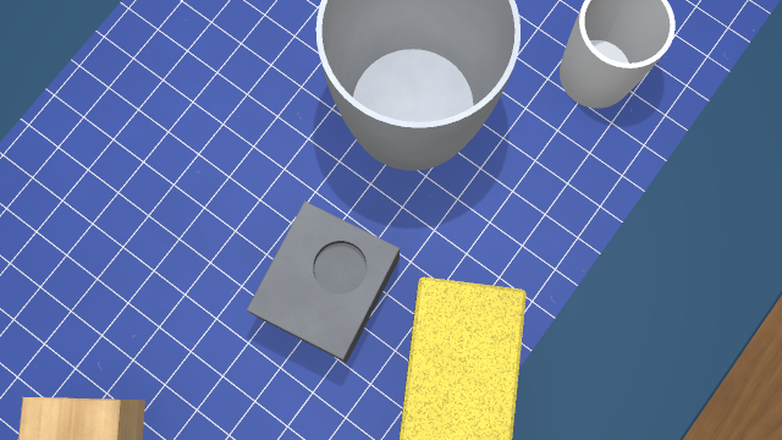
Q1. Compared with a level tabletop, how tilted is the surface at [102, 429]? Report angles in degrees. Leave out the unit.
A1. 0

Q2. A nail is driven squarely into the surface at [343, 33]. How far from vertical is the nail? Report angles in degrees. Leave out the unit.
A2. 86

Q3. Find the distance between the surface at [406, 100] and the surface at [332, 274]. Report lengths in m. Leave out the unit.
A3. 0.121

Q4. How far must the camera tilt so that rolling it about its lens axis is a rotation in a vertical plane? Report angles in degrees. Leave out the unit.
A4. 79

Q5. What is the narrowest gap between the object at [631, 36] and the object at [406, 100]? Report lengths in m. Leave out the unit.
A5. 0.042

